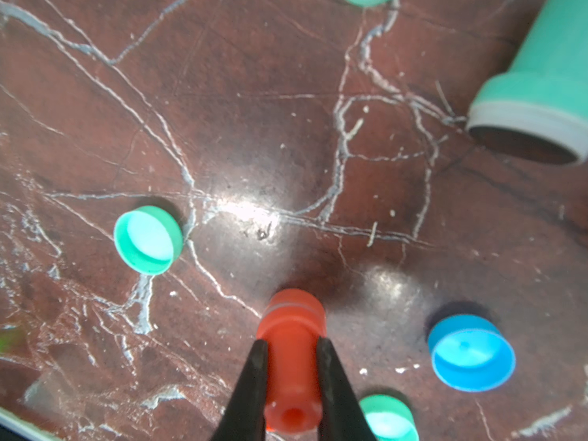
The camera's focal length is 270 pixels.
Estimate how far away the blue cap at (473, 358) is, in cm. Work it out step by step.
Physical size ≈ 2.8 cm
Edge pixels: (464, 314), (480, 391)
Size in pixels = √((480 - 464)² + (391 - 314)²) = 79 px
Depth = focal length × physical size / size in pixels = 270 × 2.8 / 79 = 9.6 cm
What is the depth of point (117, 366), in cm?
14.6
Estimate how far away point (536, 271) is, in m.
0.090
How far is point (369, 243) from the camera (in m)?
0.098
